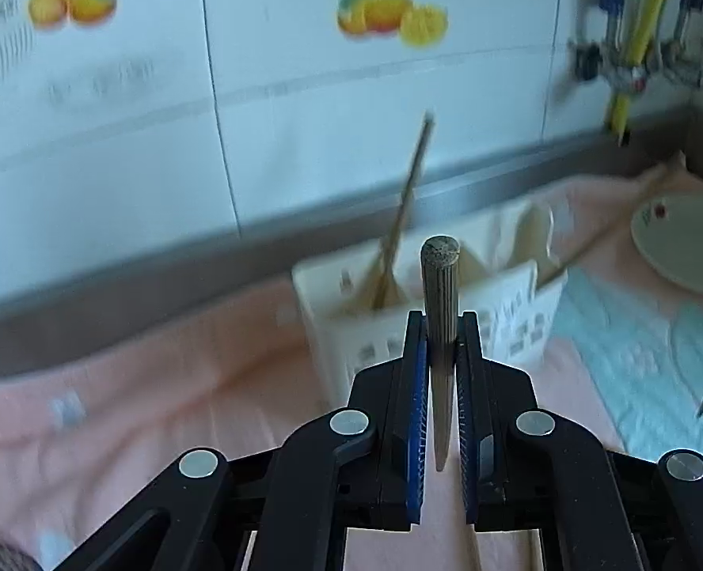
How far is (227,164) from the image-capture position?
14.38 inches

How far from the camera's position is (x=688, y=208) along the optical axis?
51.2cm

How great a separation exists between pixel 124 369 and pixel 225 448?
0.354ft

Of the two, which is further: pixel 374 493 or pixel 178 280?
pixel 178 280

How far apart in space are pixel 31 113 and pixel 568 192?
1.728ft

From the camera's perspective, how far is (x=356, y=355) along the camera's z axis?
11.67 inches

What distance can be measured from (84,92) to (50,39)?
0.046 meters

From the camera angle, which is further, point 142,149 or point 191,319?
point 191,319

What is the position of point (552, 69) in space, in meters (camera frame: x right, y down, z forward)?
(0.201, -0.218, 0.431)

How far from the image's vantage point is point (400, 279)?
337 mm

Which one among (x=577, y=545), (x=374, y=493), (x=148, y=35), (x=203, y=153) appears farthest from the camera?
(x=203, y=153)

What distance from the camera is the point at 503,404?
87mm

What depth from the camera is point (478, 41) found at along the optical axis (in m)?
0.380

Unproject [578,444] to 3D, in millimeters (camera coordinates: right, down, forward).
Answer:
(35, 27, 71)

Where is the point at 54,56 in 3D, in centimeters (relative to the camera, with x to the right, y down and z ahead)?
(-21.0, -13.8, 25.8)

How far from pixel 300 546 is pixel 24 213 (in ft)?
1.200

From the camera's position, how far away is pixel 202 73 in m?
0.312

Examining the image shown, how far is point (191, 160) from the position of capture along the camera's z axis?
1.150 ft

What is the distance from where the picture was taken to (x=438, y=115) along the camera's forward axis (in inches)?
16.29

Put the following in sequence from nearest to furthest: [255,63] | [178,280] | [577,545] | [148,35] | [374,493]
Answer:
[577,545] → [374,493] → [148,35] → [255,63] → [178,280]

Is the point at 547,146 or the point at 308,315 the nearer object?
the point at 308,315

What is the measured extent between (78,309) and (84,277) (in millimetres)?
27

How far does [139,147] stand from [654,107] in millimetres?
619
